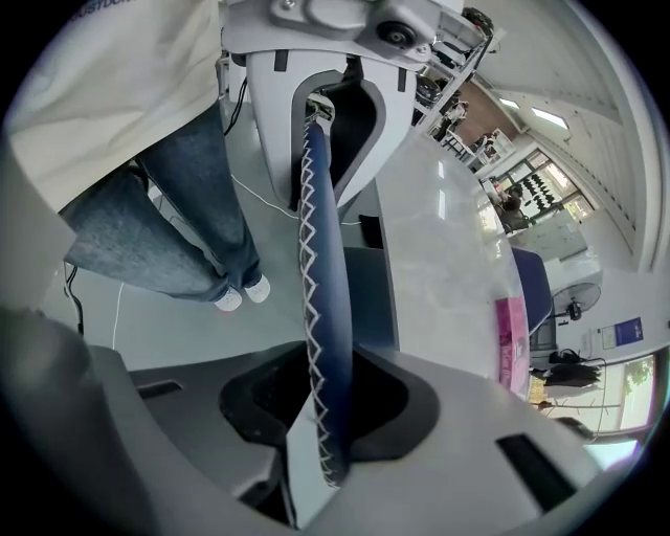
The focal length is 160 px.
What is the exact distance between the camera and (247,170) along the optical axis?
1.046 metres

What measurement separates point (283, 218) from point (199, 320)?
0.802 meters

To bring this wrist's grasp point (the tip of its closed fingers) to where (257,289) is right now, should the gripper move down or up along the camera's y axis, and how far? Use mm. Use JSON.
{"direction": "down", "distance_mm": 65}

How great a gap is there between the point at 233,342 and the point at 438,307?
902 mm

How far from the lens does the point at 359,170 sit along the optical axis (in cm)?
9.9

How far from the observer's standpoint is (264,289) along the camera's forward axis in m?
0.819

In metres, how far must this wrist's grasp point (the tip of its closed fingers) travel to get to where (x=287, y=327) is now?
0.805

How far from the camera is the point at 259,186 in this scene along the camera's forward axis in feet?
3.388

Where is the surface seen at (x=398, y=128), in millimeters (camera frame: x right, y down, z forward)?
(42, -90, 79)

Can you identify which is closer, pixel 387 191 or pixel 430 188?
pixel 387 191

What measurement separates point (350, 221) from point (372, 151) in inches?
43.78

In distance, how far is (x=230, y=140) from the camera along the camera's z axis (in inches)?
42.96

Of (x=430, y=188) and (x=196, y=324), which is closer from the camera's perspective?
(x=430, y=188)

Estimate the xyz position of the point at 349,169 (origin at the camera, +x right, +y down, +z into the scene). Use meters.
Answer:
(0.010, -0.067, 0.097)

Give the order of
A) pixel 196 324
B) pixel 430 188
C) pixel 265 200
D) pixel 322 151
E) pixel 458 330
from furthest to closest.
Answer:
pixel 265 200 > pixel 196 324 > pixel 430 188 > pixel 458 330 > pixel 322 151

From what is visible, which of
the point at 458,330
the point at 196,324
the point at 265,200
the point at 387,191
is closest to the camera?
the point at 458,330

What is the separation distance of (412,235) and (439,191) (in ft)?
0.712

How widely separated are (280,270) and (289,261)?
0.082 metres

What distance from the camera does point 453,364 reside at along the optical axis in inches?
7.11

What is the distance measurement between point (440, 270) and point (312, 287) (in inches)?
9.29

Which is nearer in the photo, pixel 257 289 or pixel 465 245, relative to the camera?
pixel 465 245

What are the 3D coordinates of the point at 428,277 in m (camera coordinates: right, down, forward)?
(0.139, 0.016, 0.213)

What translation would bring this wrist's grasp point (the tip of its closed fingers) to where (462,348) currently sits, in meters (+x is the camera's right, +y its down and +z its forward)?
(0.210, 0.075, 0.088)

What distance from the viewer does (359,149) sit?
0.089 m

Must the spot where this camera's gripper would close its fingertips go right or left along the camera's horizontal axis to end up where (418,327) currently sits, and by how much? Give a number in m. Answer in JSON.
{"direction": "right", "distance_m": 0.114}

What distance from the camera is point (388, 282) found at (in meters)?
0.195

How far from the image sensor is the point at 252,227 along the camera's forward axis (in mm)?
935
